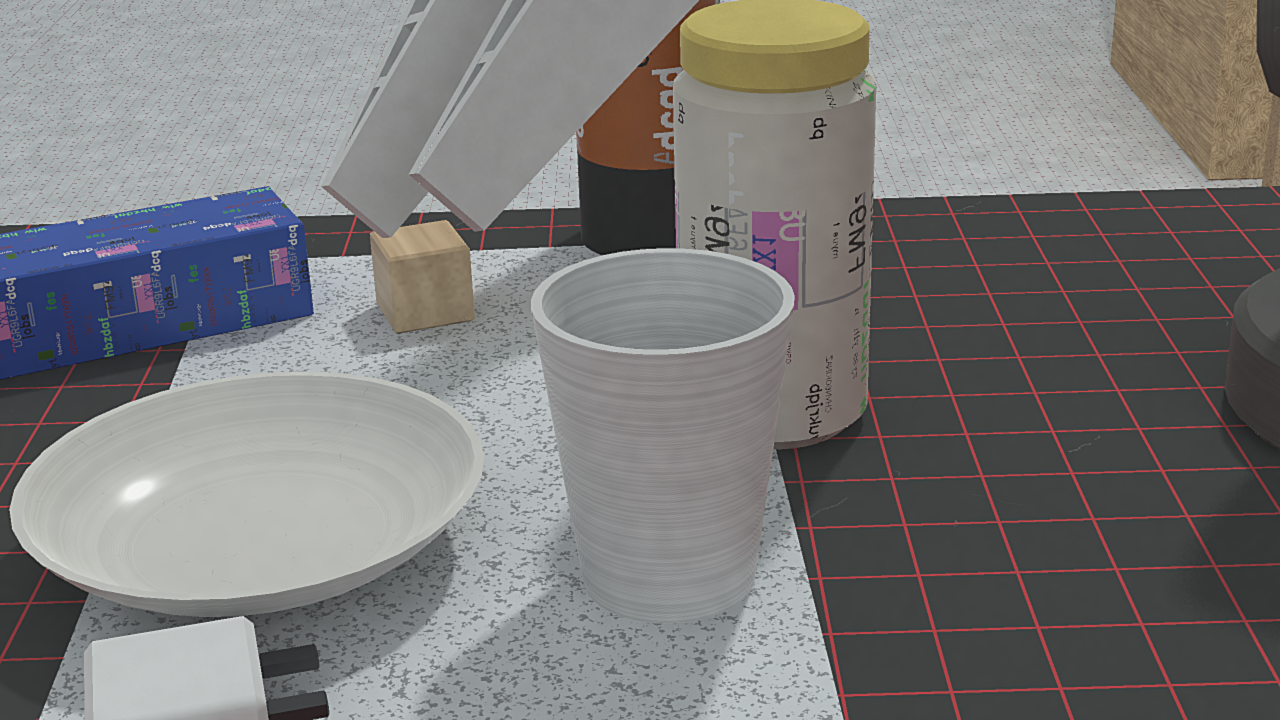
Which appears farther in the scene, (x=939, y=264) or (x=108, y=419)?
(x=939, y=264)

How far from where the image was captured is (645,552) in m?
0.51

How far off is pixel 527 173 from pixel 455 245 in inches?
17.69

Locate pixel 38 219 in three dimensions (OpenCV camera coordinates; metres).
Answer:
(-1.078, -0.252, 3.349)

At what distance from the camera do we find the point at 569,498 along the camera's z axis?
52.8cm

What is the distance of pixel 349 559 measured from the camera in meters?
0.56

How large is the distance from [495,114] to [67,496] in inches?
14.10

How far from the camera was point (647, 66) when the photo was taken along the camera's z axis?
732 mm

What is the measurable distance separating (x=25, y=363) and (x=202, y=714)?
10.57 inches

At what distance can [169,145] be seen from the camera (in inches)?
145.78

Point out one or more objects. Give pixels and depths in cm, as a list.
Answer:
- jar (786, 182): 57.2 cm
- cup (665, 421): 49.0 cm

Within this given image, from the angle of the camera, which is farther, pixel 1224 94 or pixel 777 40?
pixel 1224 94

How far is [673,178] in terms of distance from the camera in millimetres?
754

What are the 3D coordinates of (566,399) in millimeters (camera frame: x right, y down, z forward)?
(-20, 11, 501)

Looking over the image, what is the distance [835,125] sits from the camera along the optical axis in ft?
1.87

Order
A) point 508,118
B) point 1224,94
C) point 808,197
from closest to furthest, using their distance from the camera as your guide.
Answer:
point 508,118
point 808,197
point 1224,94

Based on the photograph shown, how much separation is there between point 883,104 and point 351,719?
3.43m

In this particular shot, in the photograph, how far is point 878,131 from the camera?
3662 mm
